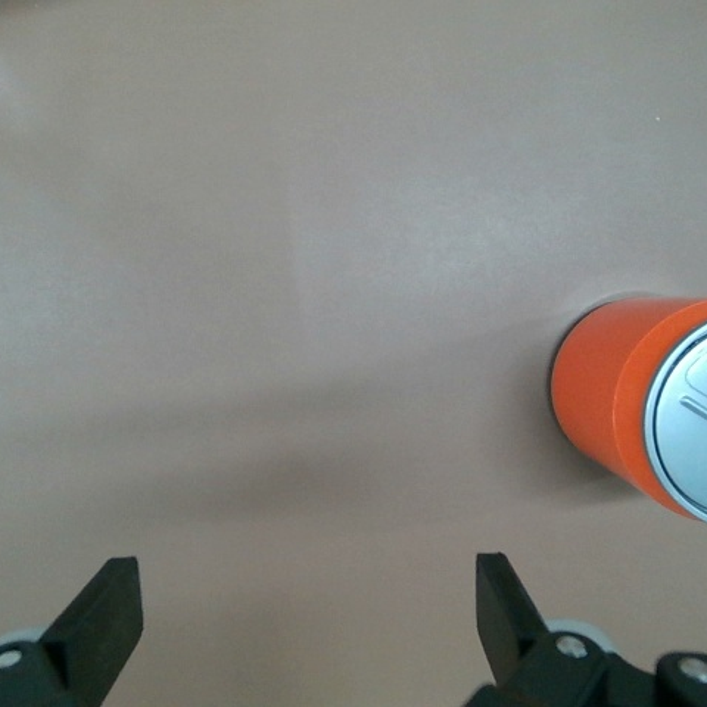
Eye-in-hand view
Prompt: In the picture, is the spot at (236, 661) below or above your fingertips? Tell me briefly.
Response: In the picture, the spot at (236, 661) is below the fingertips.

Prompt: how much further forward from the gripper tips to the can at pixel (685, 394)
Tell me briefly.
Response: About 24.4 centimeters along the axis.

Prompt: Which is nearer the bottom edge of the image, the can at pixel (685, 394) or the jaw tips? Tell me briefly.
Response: The jaw tips are nearer the bottom of the image than the can at pixel (685, 394).

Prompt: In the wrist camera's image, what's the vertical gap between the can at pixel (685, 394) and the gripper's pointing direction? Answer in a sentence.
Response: Move 0.4 centimeters up.

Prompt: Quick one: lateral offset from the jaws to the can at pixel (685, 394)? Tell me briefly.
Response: Close to 25.8 centimeters to the right.

